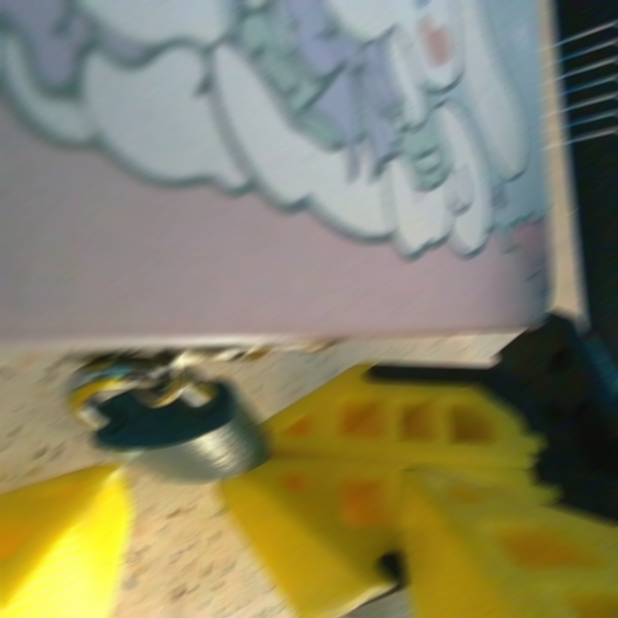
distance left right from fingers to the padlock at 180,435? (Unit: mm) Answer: 13 mm to the left.
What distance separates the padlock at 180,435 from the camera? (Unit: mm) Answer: Approximately 79 mm.
